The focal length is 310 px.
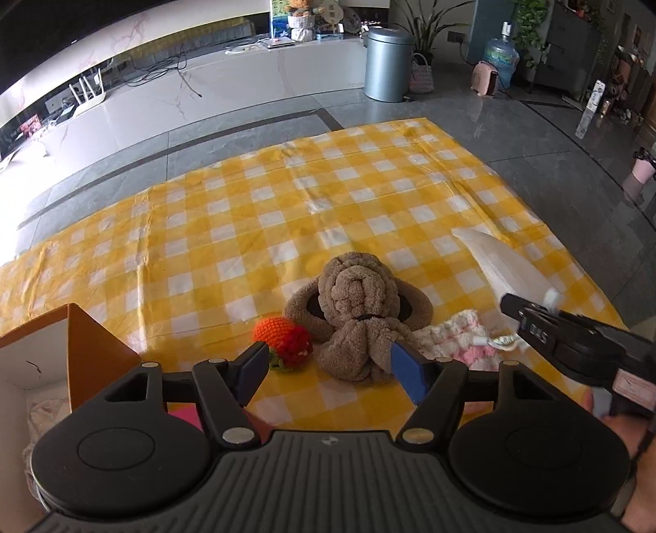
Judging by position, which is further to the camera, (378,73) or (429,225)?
(378,73)

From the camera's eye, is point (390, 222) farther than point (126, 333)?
Yes

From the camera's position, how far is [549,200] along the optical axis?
1021 mm

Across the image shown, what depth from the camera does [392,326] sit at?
24.3 cm

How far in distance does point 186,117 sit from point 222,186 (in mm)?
1223

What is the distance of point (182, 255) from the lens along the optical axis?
0.34 m

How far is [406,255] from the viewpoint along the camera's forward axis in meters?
0.34

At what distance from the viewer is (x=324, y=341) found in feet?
0.89

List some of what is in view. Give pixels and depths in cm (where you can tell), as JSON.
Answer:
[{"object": "yellow checked cloth", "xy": [254, 230], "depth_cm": 35.7}, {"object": "mesh bag", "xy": [504, 267]}, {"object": "brown plush dog", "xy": [361, 312], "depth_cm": 25.2}, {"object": "metal bin", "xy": [388, 62], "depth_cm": 123.7}, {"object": "open cardboard box", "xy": [82, 340], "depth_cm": 17.3}, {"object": "orange-and-red crochet strawberry", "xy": [283, 342], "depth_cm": 24.4}]

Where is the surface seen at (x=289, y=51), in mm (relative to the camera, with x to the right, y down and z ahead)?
(-195, -1091, 1213)

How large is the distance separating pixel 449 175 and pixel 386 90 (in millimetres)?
1249

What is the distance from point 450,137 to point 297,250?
14.61 inches

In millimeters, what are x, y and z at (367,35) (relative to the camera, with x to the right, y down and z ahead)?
(191, -1204, 1195)

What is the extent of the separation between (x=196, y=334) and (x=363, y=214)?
238mm

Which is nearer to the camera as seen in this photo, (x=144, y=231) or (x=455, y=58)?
(x=144, y=231)

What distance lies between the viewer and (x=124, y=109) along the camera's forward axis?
1.07 metres

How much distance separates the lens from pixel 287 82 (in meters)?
1.35

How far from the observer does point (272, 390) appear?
25.6 cm
